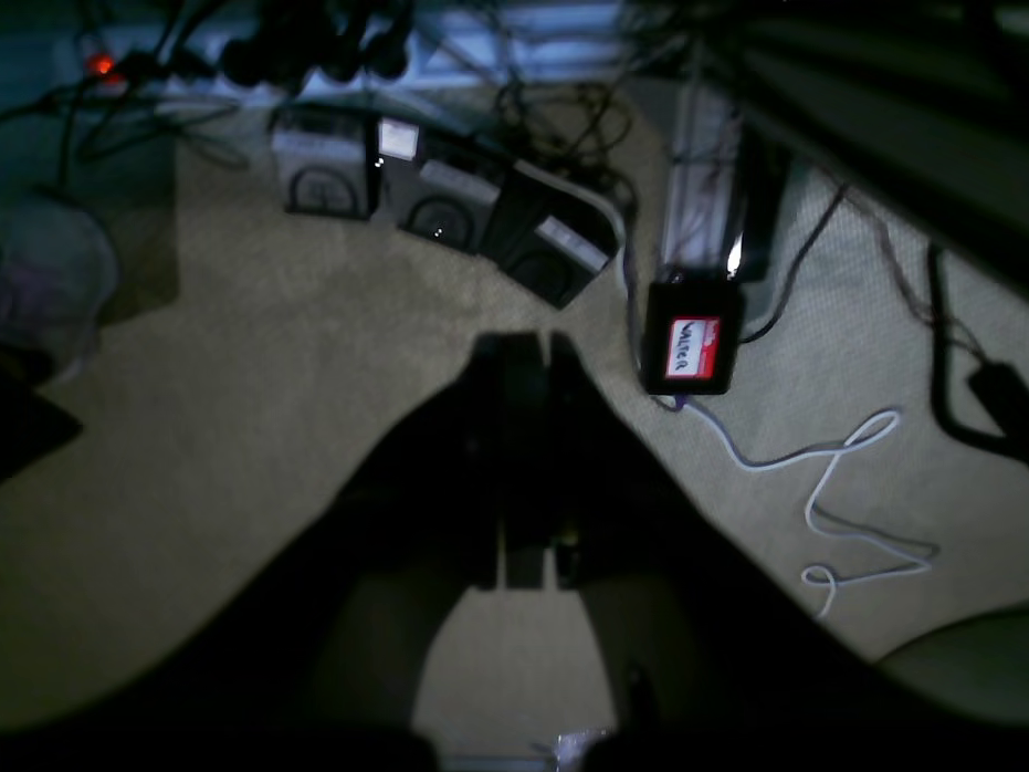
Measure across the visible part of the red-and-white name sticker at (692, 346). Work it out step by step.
True size ≈ 6.6 cm
Edge pixels: (690, 378), (694, 318)
Size in the image = √((694 − 690)² + (378 − 318)²) = 60 px
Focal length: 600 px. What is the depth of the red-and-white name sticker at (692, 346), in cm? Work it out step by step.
Distance = focal length × true size ÷ size in the image = 600 × 6.6 ÷ 60 = 66.0 cm
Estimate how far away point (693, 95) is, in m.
0.490
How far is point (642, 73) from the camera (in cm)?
48.7
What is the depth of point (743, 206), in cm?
54.3
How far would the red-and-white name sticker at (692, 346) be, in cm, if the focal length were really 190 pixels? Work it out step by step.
Distance = focal length × true size ÷ size in the image = 190 × 6.6 ÷ 60 = 20.9 cm
